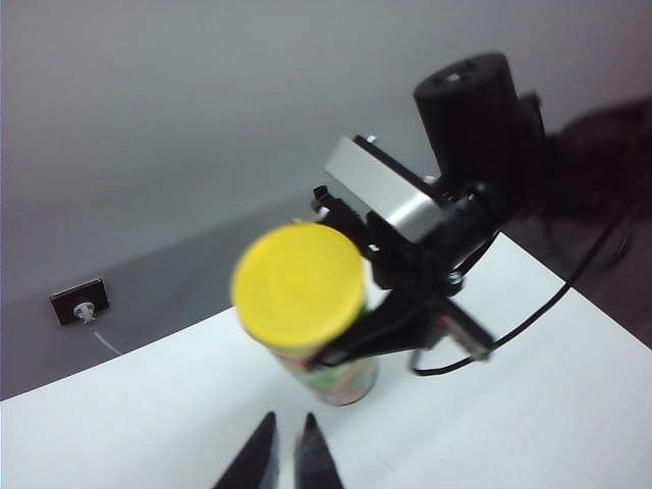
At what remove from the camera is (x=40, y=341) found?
0.868 m

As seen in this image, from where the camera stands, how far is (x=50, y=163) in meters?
0.659

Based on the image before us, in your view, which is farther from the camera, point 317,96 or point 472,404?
point 317,96

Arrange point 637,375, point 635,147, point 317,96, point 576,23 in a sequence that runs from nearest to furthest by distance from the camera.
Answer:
1. point 635,147
2. point 637,375
3. point 317,96
4. point 576,23

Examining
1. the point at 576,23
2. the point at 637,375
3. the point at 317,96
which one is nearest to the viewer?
the point at 637,375

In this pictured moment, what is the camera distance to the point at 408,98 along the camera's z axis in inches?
41.23

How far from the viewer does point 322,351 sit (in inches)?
10.53

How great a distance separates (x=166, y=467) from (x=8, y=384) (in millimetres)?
682

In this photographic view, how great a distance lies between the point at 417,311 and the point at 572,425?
1.082 ft

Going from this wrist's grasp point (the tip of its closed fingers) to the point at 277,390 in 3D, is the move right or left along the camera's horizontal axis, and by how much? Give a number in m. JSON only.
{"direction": "left", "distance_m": 0.049}

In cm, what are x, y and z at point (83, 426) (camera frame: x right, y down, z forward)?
(-22.8, 16.4, 42.0)

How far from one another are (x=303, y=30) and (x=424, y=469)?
66.9 cm

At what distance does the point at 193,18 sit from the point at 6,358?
2.250ft

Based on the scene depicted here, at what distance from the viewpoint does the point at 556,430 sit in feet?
1.591

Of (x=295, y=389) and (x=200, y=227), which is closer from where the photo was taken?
(x=295, y=389)

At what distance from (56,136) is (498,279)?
0.636m

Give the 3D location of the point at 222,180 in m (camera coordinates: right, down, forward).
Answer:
(-0.212, -0.123, 0.876)

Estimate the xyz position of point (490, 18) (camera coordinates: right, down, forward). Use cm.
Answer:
(34.9, -50.8, 104.1)

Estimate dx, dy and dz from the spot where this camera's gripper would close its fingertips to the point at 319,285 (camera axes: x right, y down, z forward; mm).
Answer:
(1, -17, 144)

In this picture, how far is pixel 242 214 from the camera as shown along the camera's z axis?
38.17 inches

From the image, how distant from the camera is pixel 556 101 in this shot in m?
1.539

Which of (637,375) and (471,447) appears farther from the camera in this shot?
(637,375)

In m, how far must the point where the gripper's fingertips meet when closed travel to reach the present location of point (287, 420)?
0.385

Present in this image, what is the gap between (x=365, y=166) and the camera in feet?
0.834

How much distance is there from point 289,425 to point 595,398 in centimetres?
34.2

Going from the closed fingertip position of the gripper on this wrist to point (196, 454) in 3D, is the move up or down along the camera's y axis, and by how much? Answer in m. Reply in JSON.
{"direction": "down", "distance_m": 0.151}

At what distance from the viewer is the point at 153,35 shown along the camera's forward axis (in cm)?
62.7
